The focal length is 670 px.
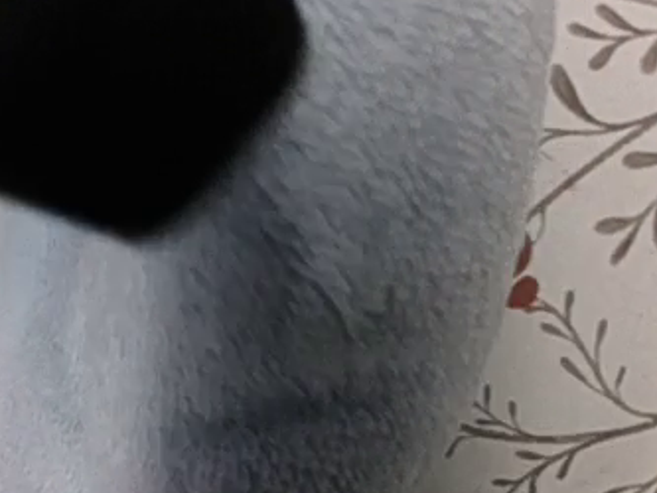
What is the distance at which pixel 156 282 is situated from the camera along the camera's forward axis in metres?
0.079

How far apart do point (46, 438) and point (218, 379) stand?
100mm

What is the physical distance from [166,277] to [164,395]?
1.5cm

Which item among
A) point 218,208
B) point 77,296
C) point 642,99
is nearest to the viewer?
point 218,208

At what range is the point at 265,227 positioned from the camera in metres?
0.079

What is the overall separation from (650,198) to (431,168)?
0.159 feet

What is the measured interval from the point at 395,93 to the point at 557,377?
0.059m

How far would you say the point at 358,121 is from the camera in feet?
0.261

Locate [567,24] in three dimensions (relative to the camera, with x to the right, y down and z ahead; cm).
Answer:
(4.4, -4.0, 11.4)

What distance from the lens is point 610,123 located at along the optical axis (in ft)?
0.358

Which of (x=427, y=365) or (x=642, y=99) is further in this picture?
(x=642, y=99)

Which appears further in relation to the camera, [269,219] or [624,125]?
[624,125]

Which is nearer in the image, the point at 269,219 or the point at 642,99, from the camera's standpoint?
the point at 269,219

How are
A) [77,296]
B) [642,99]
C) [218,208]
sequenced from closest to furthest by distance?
[218,208] → [642,99] → [77,296]

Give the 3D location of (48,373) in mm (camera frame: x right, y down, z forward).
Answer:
(-69, 32, 155)

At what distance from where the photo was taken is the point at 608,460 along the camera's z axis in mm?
103

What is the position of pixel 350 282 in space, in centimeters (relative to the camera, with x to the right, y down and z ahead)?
(0.3, 0.4, 7.9)

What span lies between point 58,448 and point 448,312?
0.114m

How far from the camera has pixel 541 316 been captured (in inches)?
4.37

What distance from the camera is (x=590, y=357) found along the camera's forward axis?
0.107 m

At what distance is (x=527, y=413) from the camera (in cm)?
11.0

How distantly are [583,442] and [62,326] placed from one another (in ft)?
0.392

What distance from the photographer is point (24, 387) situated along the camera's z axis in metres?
0.158
